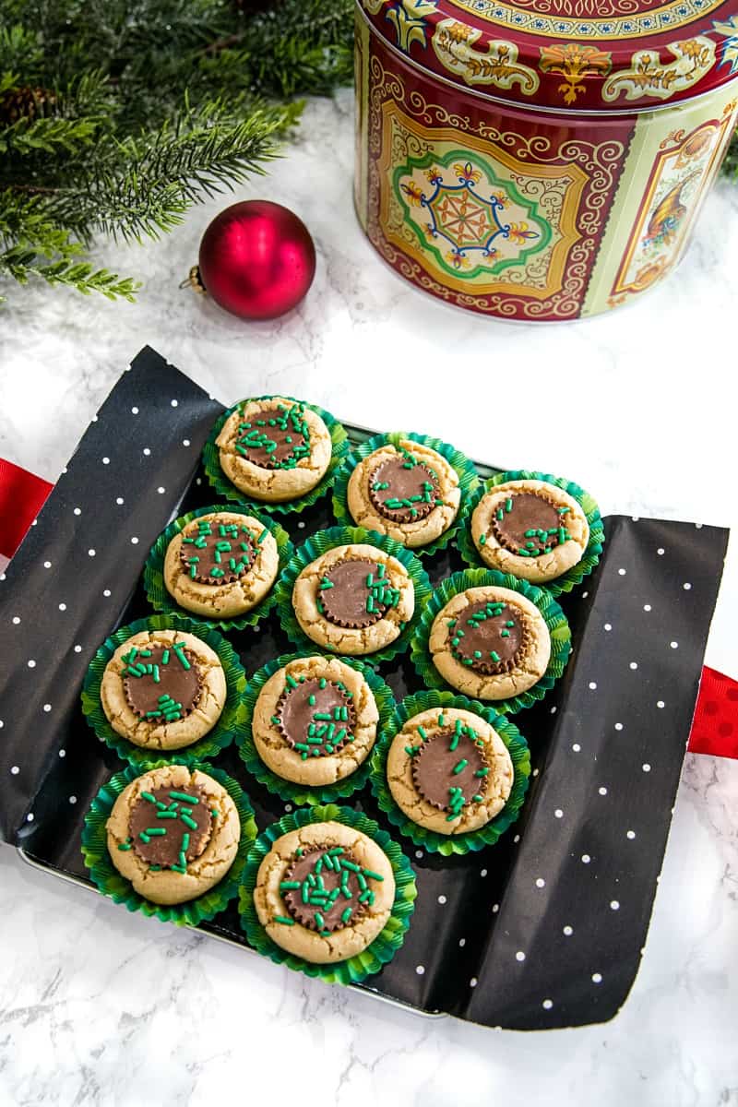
From the camera's viewpoint, the farther of the red ornament ball and the green cupcake liner seen at <382, 939> is the red ornament ball.
Comparing the surface at <417, 616> and the surface at <709, 266>, the more distant object is the surface at <709, 266>.
In this image, the depth of the surface at <643, 410> is roughly 69.2 centimeters.
The actual distance between the red ornament ball seen at <256, 259> and the green cupcake liner seen at <382, 939> is close to 28.0 centimeters.
As the crow flies, the peanut butter cookie seen at <325, 891> to the surface at <265, 938> is 2.7 centimeters.
The surface at <417, 616> and the surface at <643, 410> sit about 15.0 centimeters from each other.
The estimated depth of the peanut butter cookie seen at <325, 891> from the camera is 55.6 centimeters.
From where the picture was taken, the surface at <265, 938> is about 55.9 centimeters away.
